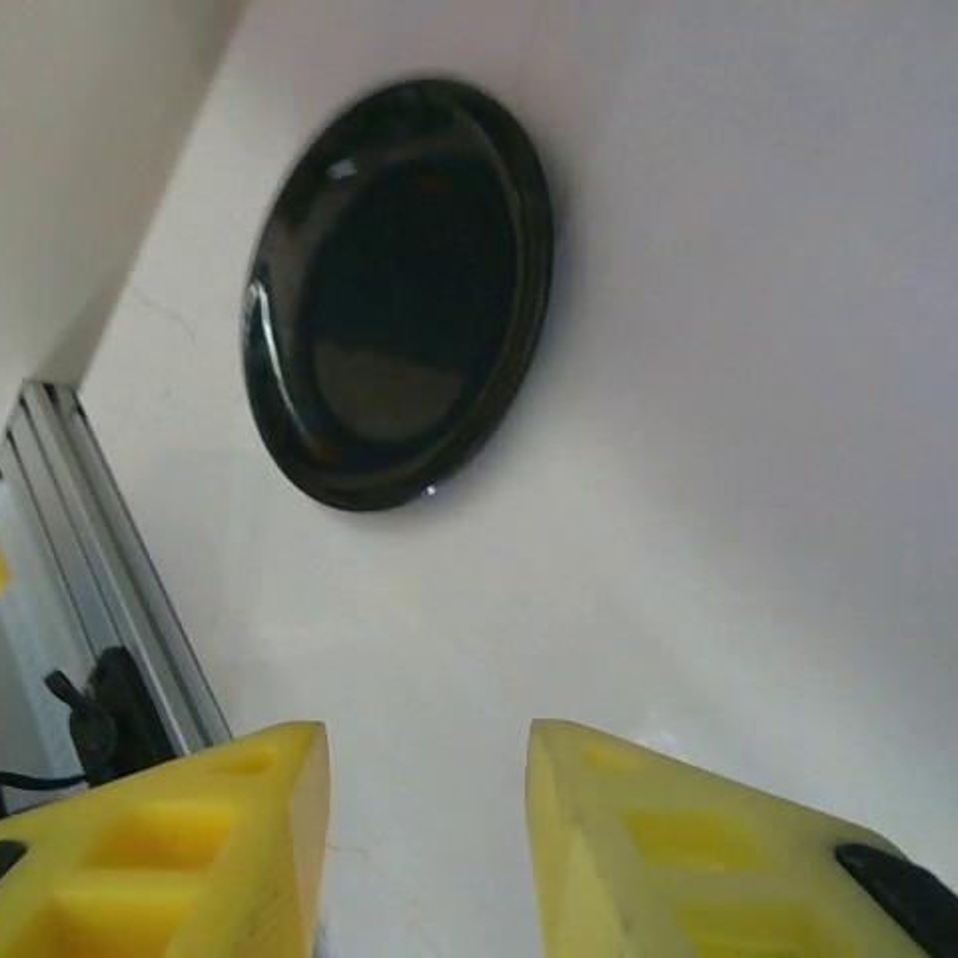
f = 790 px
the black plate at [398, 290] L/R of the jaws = Left.
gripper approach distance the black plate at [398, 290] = 21 cm.
